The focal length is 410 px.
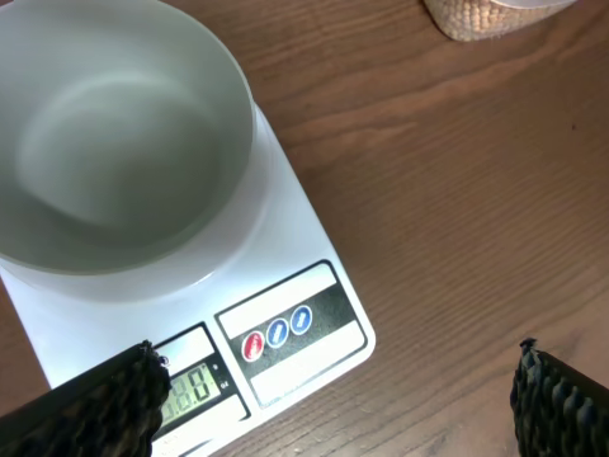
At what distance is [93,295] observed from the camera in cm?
20.7

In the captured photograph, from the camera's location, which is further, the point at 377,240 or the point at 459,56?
the point at 459,56

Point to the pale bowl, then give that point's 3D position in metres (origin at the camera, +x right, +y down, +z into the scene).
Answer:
(85, 140), at (-0.105, -0.042, 0.208)

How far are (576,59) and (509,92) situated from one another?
77 mm

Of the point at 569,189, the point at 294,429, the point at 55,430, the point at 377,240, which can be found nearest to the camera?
the point at 55,430

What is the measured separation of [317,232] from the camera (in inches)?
9.15

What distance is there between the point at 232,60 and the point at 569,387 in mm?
166

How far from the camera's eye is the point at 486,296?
0.261 meters

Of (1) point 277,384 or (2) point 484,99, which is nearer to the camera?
(1) point 277,384

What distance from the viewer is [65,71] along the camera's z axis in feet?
0.654

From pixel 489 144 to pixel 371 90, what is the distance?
0.305ft

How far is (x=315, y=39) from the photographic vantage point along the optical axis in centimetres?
28.2

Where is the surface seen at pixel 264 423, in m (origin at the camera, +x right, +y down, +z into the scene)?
(-0.022, 0.108, 0.230)

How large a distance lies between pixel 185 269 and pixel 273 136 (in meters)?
0.090

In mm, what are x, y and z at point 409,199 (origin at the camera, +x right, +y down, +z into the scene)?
(69, -19, 267)

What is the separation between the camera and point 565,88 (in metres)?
0.305

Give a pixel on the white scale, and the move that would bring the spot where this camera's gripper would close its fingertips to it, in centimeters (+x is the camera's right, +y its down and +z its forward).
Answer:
(314, 362), offset (-0.3, 3.9, 12.9)

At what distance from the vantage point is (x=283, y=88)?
0.890 feet

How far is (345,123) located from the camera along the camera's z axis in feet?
0.893
